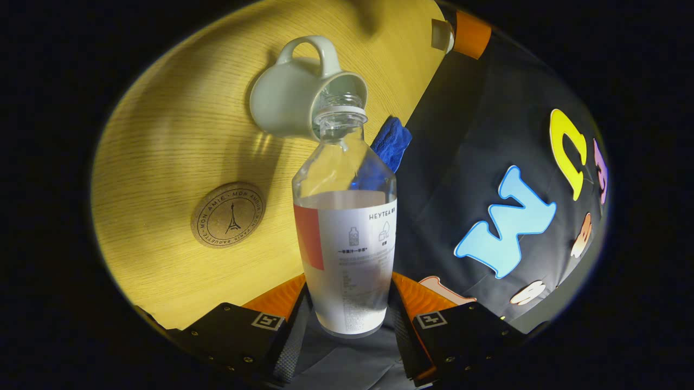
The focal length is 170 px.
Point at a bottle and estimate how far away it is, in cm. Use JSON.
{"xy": [343, 183], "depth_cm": 8.1}
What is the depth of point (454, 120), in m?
0.392
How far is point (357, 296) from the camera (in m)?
0.089
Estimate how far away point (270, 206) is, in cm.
21.8
